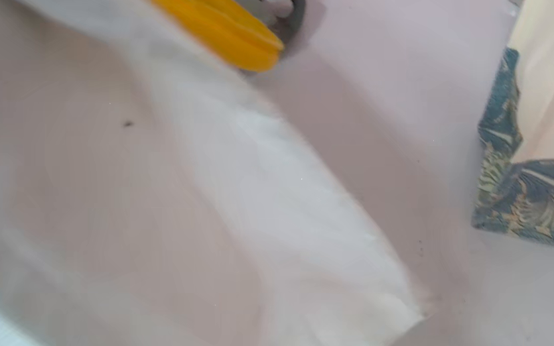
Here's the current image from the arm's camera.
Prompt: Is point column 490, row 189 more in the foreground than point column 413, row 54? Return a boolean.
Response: True

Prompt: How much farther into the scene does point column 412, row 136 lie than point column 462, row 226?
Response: 5.7 cm.

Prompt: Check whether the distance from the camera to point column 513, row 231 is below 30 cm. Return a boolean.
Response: False

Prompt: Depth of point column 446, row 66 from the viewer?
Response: 47.6 cm.

